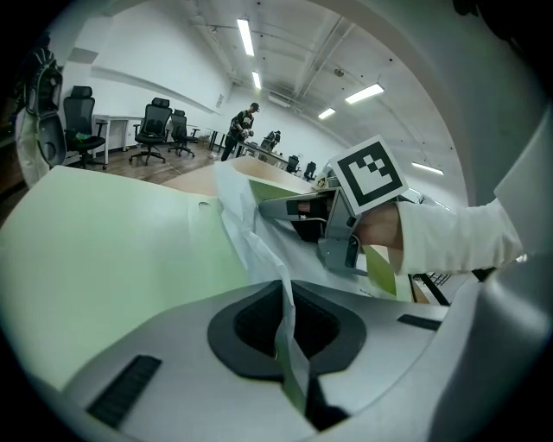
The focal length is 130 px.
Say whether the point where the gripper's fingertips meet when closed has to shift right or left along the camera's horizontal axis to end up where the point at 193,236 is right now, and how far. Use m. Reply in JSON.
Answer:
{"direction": "left", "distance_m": 0.108}

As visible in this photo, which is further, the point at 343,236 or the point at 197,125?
the point at 197,125

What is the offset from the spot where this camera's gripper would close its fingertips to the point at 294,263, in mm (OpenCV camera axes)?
(16, 8, 62)

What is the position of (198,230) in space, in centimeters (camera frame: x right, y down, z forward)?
(-9.9, 1.4, 15.2)

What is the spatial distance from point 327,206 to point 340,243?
48 millimetres

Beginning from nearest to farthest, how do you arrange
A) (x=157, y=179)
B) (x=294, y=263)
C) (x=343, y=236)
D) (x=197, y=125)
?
(x=343, y=236), (x=294, y=263), (x=157, y=179), (x=197, y=125)

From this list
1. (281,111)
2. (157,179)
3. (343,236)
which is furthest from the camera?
(281,111)

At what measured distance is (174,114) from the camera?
2071mm

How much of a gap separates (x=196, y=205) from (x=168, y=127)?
3.99m

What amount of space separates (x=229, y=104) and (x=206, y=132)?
5.224ft

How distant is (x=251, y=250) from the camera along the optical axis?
158mm

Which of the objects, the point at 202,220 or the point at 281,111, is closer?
the point at 202,220

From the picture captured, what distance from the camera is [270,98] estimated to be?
4.27m

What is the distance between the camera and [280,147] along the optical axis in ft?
17.26

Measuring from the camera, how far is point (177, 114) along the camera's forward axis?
213.2 cm

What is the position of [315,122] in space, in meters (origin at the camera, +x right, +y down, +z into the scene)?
(1.690, -4.171, 4.758)

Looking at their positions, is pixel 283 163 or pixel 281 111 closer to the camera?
pixel 283 163

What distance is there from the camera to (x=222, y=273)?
0.407ft

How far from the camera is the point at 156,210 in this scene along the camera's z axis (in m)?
0.14

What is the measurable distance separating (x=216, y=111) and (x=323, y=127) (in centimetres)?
450.6

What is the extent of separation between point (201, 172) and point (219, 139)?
5997 millimetres

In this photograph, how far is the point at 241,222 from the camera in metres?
0.18

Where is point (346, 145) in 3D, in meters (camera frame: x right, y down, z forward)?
(3.229, -3.374, 5.124)

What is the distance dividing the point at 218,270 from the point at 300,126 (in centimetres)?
633.4

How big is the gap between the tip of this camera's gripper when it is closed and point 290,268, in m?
0.06

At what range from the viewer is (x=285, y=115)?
184.41 inches
